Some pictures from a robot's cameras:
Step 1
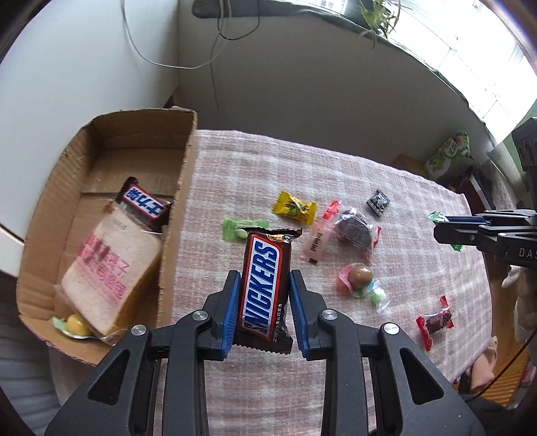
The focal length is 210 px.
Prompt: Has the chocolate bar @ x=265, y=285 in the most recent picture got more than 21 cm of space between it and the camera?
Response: no

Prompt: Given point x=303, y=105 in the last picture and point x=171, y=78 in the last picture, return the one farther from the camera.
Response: point x=303, y=105 in the last picture

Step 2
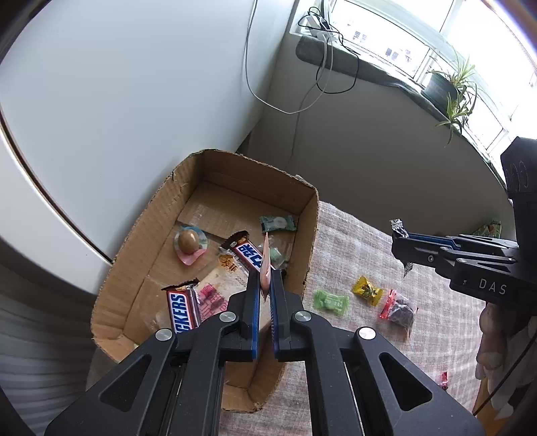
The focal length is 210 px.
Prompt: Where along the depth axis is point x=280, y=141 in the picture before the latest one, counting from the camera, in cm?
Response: approx. 29.1 cm

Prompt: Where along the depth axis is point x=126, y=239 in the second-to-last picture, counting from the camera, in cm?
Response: approx. 14.1 cm

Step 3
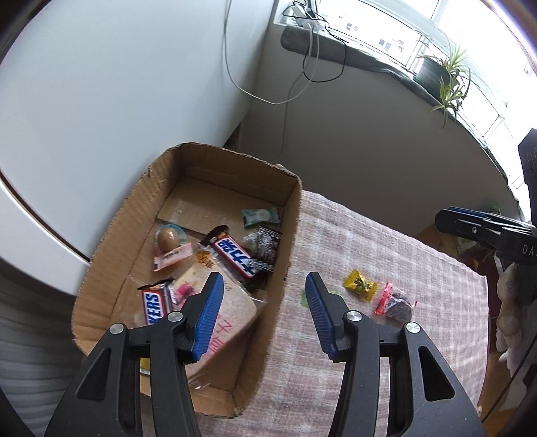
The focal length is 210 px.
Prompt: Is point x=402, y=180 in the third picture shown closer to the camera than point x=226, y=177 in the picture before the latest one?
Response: no

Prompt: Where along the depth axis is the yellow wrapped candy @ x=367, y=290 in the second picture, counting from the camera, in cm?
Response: approx. 25.5 cm

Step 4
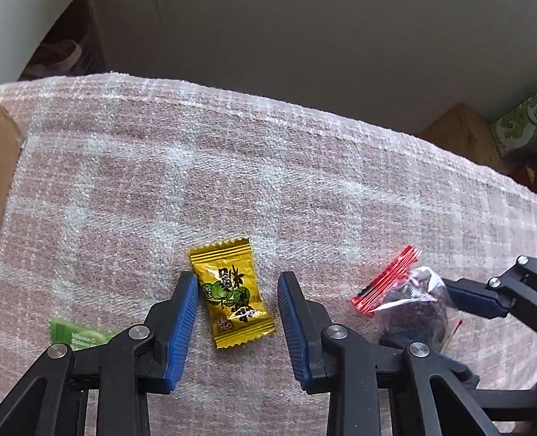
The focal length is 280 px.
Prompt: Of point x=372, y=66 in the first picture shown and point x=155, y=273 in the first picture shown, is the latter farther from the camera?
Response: no

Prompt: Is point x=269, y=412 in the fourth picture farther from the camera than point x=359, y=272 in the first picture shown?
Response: no

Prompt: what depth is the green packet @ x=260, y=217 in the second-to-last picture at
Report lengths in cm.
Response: approx. 25.9 cm

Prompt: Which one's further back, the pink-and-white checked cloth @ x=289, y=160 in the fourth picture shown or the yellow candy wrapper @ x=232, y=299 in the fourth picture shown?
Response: the pink-and-white checked cloth

